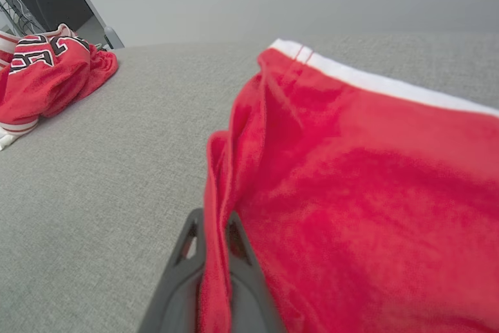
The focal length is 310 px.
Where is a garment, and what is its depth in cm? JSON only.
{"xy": [38, 71], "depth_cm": 34.6}
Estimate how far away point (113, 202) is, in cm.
23.1
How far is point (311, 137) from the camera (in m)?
0.150
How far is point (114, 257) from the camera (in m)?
0.198
